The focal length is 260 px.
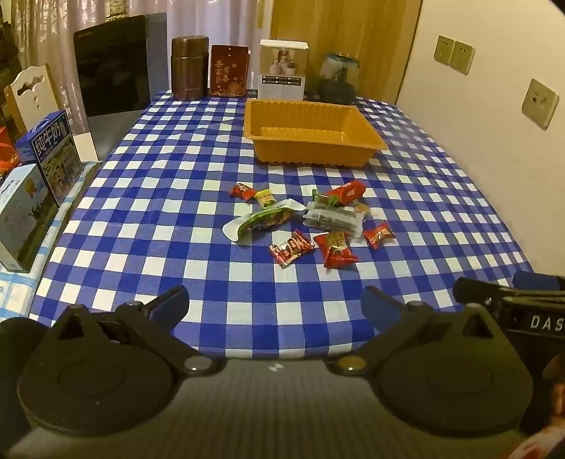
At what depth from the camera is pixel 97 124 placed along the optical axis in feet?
2.83

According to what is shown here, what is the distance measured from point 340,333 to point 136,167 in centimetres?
44.6

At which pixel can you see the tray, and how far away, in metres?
[314,148], 0.471 metres

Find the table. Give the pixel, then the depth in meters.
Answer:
(141, 198), 0.391 meters

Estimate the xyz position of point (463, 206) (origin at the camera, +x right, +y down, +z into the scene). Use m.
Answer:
(0.415, -0.036, 0.473)

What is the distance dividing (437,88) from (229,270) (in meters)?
0.82

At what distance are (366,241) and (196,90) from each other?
0.65 metres

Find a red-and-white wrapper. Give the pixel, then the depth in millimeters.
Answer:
[291, 247], 341 millimeters

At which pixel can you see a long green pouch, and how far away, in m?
(261, 221), 0.356 m

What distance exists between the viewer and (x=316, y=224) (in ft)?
1.25

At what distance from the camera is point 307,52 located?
611 millimetres

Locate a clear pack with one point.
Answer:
(334, 217)

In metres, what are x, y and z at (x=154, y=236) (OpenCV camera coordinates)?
(-0.169, 0.019, 0.339)

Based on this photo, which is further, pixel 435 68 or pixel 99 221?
pixel 435 68

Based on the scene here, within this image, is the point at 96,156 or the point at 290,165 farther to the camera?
the point at 96,156

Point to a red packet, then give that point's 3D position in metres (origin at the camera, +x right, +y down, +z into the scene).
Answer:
[337,249], at (0.078, 0.033, 0.322)

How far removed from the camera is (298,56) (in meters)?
0.62

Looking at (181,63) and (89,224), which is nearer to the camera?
(89,224)

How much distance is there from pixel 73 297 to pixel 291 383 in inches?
13.01

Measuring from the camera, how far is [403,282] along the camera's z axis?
1.068ft

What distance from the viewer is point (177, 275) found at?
11.90 inches

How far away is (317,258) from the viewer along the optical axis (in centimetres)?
34.6

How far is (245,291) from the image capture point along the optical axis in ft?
0.98
